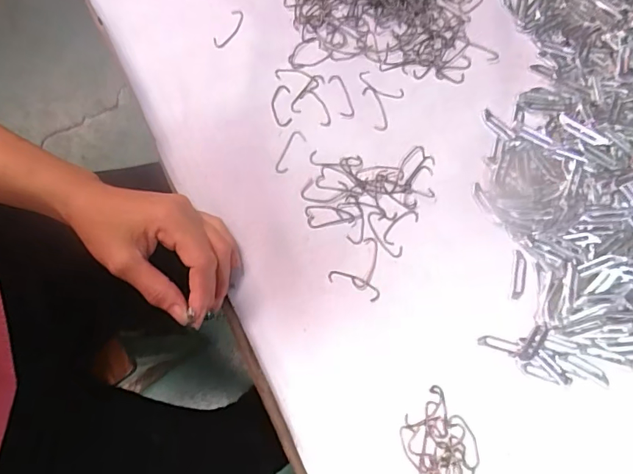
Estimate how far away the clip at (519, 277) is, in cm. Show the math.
Edges: (520, 250), (516, 299)
Physical size ≈ 3.8 cm
Size in the image = √((520 − 516)² + (299 − 250)²) = 49 px
Focal length ≈ 470 px
Distance from the camera = focal length × physical size / size in the image = 470 × 3.8 / 49 = 36.4 cm
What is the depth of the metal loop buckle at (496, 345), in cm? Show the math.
Edges: (477, 340), (520, 350)
Physical size ≈ 3.3 cm
Size in the image = √((520 − 477)² + (350 − 340)²) = 44 px
Distance from the camera = focal length × physical size / size in the image = 470 × 3.3 / 44 = 35.2 cm
